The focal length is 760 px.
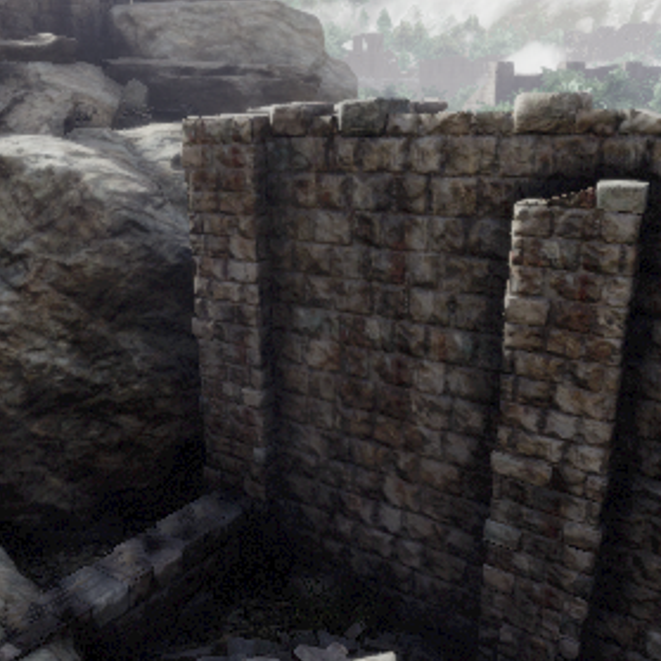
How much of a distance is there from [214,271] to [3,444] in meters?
5.05

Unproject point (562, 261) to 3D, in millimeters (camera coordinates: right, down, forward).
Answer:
(2504, -728, 8578)

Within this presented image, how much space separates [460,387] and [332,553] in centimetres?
386

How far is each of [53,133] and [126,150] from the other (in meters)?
1.49

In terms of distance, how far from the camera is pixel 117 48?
22970 mm

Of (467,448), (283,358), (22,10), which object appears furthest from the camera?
(22,10)

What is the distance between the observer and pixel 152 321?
1324cm

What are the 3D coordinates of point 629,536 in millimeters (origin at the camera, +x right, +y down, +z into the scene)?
(3550, 2498, 9331)

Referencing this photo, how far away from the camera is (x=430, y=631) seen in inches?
447

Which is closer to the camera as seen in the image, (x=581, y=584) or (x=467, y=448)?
(x=581, y=584)

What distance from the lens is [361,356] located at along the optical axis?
10.8 metres

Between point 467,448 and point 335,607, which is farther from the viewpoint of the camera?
point 335,607

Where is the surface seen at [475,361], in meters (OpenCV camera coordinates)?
(1.81, 0.42, 9.86)

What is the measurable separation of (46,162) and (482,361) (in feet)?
27.2

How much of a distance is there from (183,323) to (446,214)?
18.6 ft

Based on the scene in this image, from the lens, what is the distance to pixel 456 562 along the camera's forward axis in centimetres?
1079

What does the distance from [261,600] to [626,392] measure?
21.4 ft

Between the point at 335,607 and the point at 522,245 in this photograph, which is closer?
the point at 522,245

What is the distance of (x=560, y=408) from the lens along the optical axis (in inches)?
354

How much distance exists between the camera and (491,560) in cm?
997

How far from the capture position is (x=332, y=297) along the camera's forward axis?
10807mm

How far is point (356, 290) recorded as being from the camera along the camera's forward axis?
10556mm

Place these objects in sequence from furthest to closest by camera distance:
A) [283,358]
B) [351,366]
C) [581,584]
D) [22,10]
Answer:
[22,10], [283,358], [351,366], [581,584]
